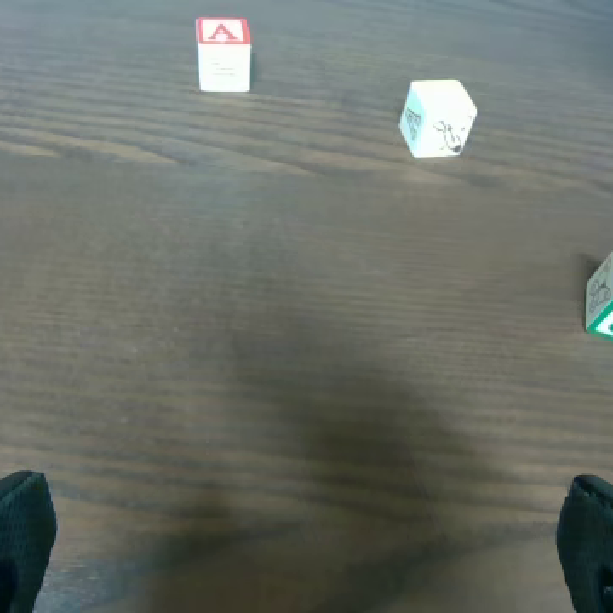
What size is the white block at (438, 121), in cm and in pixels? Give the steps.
Physical size ~ 4.0 cm
Endpoints: (438, 80), (438, 155)
Apparent size = 155 - 80 = 75 px
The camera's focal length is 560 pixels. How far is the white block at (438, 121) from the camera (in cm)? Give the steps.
Depth = focal length * physical size / apparent size = 560 * 4.0 / 75 = 29.9 cm
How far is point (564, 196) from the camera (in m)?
0.310
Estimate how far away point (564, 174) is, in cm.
32.2
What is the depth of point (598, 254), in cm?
28.7
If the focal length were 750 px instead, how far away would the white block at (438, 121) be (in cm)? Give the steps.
Depth = focal length * physical size / apparent size = 750 * 4.0 / 75 = 40.0 cm
